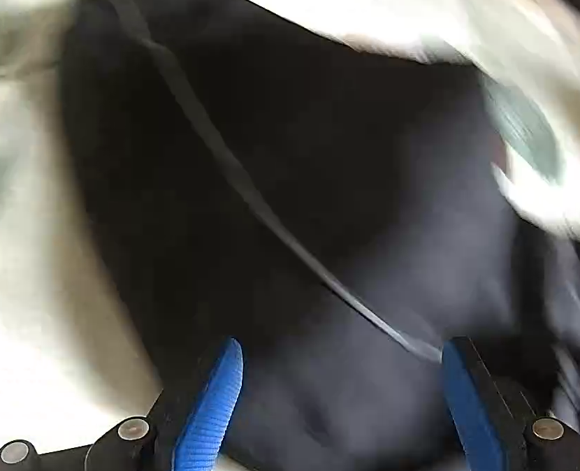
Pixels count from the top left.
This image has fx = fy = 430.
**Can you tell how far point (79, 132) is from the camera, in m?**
Close to 0.233 metres.

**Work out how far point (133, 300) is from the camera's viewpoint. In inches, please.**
It's 8.2 inches away.

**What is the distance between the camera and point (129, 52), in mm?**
About 243 millimetres.

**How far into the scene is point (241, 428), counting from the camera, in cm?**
I'd estimate 18.2 centimetres.

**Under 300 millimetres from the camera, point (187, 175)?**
Yes

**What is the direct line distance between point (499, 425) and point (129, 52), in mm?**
Around 271 millimetres, point to point.

